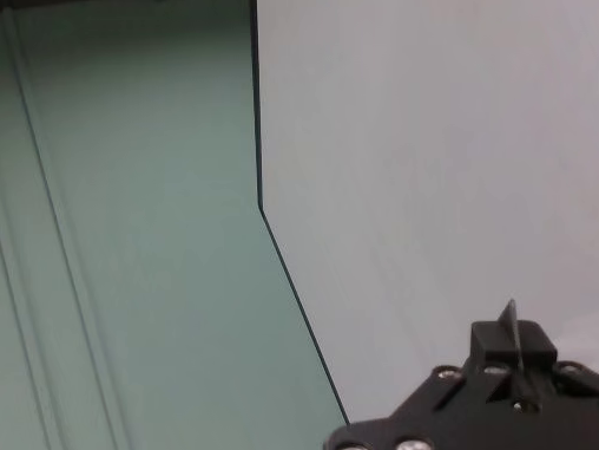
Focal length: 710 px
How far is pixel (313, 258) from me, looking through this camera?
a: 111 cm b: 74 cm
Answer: b
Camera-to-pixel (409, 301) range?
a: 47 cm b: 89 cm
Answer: a
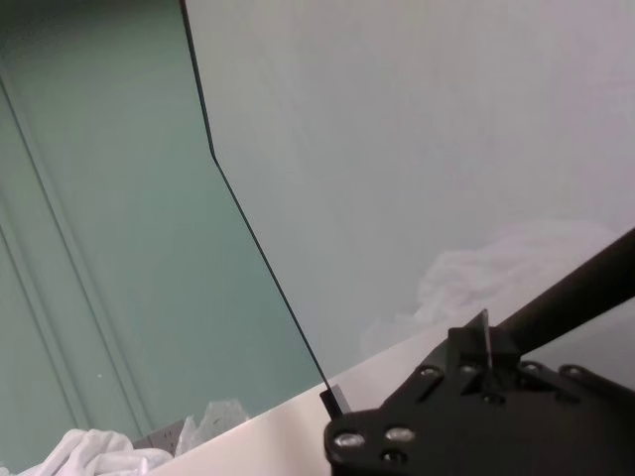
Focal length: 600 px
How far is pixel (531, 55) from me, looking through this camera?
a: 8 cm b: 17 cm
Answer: b
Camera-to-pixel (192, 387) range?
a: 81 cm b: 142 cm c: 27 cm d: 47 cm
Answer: b
